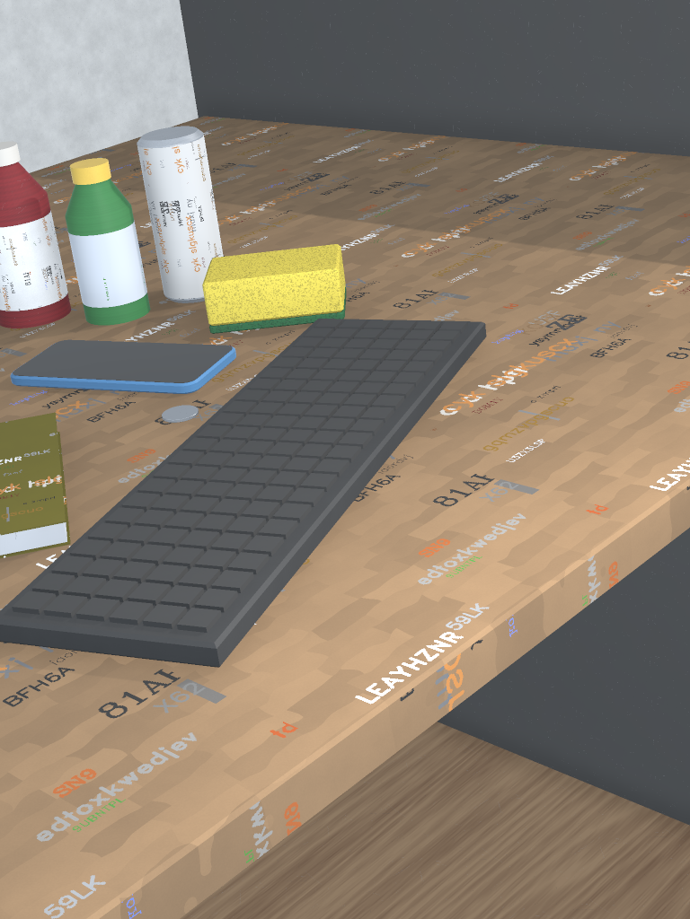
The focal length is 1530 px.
From the viewpoint of this photo, the can at (181, 209) is 120.7 cm away.
From the viewpoint of this photo, the keyboard at (243, 497) is 85.9 cm away.
From the viewpoint of this photo, the coin at (180, 414) is 102.3 cm away.
From the viewpoint of this photo, point (452, 307) is 115.7 cm away.
From the viewpoint of this photo, point (433, 863) is 181.1 cm away.
From the viewpoint of this photo, the phone at (125, 366) is 110.2 cm away.
